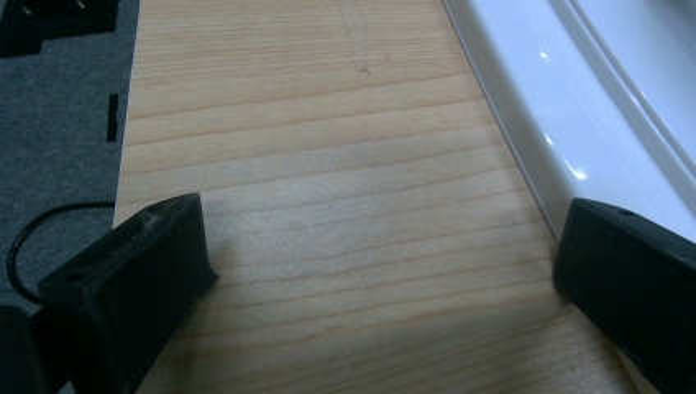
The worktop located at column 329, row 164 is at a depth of 11 cm.
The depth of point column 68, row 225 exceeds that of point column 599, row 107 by 63 cm.
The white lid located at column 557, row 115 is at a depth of 11 cm.
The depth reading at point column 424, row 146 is 12 cm.
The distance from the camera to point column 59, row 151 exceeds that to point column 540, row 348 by 73 cm.
